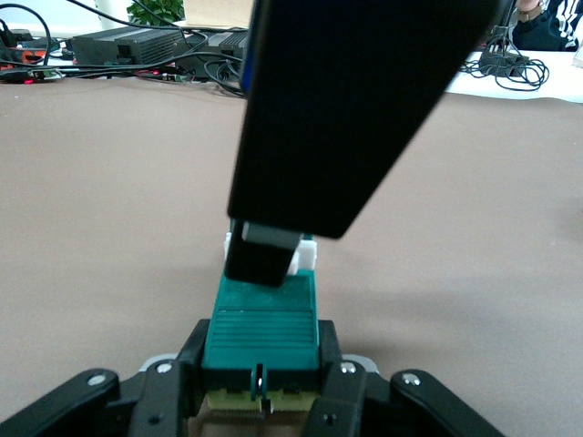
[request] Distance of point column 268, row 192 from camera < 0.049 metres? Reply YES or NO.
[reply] NO
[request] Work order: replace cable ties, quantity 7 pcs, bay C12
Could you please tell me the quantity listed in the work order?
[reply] 7 pcs
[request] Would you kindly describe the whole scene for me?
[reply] A black gripper at the bottom of the view holds a teal ridged part, with a large dark object tilting up above it. Below and around them is a plain brownish surface. In the background there are black electronic boxes, tangled cables, a green plant and part of a person at the upper right.
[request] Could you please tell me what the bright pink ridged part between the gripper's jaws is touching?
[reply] The ridged part is teal, not pink; it appears to touch a black object.
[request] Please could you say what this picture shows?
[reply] It shows a close view of a gripper with a teal ridged part and a tall black object over a brownish tabletop, with cables and equipment behind.
